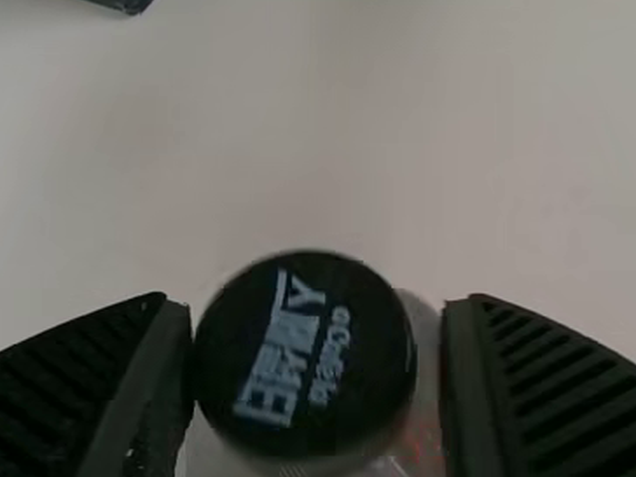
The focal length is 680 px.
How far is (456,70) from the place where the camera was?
0.35 meters

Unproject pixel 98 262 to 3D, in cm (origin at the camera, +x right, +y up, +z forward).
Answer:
(-9.9, -1.1, 31.7)

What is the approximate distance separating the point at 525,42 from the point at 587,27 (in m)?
0.04

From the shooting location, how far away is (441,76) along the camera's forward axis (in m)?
0.35

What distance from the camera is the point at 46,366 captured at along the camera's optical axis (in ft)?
0.34

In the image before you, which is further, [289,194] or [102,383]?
[289,194]

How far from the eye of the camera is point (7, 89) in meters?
0.37

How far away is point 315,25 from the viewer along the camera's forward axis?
0.37 metres

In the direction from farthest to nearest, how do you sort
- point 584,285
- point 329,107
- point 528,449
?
point 329,107, point 584,285, point 528,449

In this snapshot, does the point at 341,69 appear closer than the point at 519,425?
No

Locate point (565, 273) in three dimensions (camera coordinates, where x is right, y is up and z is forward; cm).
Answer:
(11.0, -1.6, 29.6)

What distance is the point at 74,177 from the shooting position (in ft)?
1.11

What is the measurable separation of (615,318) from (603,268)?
24 millimetres

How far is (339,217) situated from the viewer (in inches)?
12.53

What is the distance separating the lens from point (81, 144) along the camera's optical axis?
0.35 meters

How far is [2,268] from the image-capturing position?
32.0 centimetres

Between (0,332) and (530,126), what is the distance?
10.37 inches

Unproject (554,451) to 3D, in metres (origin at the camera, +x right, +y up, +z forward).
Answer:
(0.029, -0.026, 0.082)

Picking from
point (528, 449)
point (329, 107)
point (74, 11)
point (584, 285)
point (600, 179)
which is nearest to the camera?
point (528, 449)

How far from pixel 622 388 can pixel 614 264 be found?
0.22 metres

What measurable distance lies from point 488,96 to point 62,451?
0.982 ft

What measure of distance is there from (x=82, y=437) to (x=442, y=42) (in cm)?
31.6
